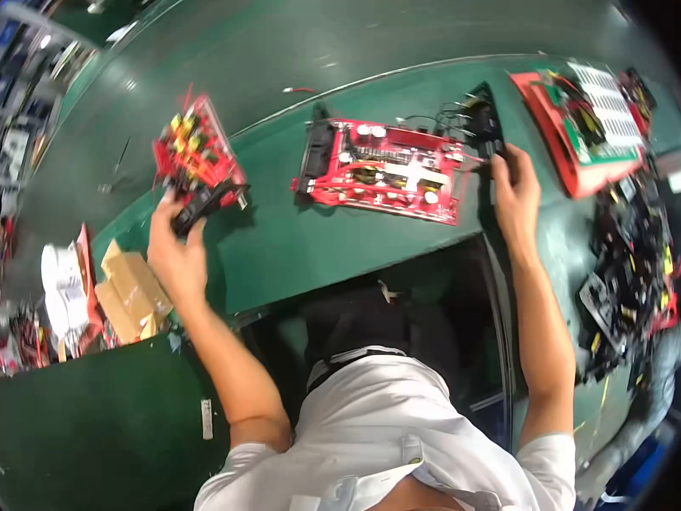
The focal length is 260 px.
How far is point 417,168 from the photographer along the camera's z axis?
0.334m

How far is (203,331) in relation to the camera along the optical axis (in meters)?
0.284

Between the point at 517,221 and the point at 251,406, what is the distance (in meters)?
0.430

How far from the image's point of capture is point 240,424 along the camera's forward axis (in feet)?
0.977

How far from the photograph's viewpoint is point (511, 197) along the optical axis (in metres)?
0.267

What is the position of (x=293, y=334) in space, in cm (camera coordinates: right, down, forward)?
(-18.6, 32.0, 100.7)

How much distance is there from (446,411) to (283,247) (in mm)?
331

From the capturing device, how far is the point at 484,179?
13.13 inches

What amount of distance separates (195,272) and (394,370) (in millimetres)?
345

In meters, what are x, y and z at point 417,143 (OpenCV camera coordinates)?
(0.120, -0.169, 0.359)

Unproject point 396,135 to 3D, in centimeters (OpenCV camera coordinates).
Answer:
(8.9, -18.3, 36.6)

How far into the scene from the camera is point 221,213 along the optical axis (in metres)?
0.389

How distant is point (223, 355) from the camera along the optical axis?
29.8 centimetres

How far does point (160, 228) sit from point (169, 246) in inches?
1.04

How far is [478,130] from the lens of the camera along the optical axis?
313 mm

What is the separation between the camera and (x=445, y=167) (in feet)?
1.098

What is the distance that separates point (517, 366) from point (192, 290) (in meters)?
0.472

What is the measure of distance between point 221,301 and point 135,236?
0.244 metres
